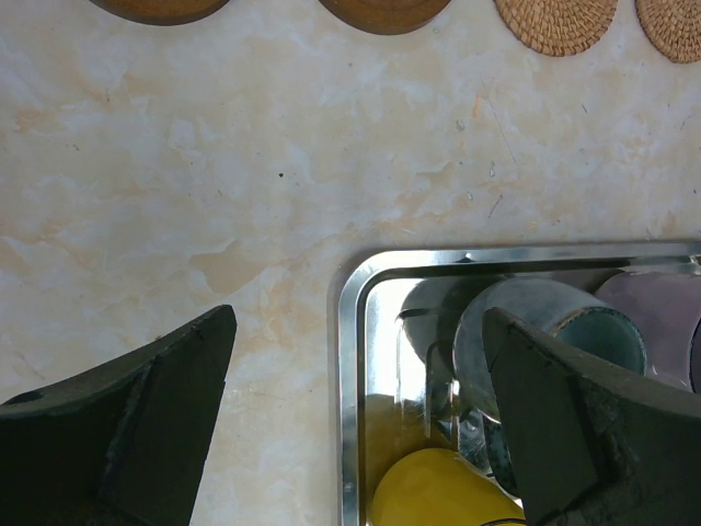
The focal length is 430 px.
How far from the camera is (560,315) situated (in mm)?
215

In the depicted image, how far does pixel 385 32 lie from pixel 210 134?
0.122 meters

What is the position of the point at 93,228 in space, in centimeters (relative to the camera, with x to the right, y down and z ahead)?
(-14.1, -1.9, 22.8)

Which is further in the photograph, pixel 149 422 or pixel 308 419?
pixel 308 419

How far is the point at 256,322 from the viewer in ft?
0.845

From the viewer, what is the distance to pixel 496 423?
0.281 m

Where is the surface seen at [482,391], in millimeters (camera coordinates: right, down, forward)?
(72, 73, 243)

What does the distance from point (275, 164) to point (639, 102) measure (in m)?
0.284

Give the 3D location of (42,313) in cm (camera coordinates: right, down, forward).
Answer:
(-16.6, 2.7, 22.4)

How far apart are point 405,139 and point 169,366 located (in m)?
0.217

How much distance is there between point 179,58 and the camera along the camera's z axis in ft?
0.761

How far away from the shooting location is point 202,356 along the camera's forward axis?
0.120 meters

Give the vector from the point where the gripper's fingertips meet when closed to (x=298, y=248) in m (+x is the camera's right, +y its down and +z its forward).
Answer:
(-0.036, -0.029, 0.112)

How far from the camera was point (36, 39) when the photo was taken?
0.213 m

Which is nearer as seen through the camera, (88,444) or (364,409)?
(88,444)

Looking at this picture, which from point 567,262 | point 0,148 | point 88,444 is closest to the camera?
point 88,444

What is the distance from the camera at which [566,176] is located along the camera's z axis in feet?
1.028

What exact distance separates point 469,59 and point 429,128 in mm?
55

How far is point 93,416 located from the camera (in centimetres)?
7.2

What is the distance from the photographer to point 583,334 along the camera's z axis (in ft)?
0.862

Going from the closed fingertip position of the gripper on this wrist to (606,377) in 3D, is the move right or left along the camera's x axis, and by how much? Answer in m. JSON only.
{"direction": "right", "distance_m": 0.049}

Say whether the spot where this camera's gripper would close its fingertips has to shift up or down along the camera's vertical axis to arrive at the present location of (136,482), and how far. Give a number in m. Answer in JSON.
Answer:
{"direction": "down", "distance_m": 0.025}

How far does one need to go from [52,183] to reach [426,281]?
0.729ft

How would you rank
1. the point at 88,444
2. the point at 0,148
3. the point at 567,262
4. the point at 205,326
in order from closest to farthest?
1. the point at 88,444
2. the point at 205,326
3. the point at 0,148
4. the point at 567,262

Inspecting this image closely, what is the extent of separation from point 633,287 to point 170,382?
12.41 inches

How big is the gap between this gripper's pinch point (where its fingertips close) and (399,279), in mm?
134

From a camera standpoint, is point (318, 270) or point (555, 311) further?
point (318, 270)
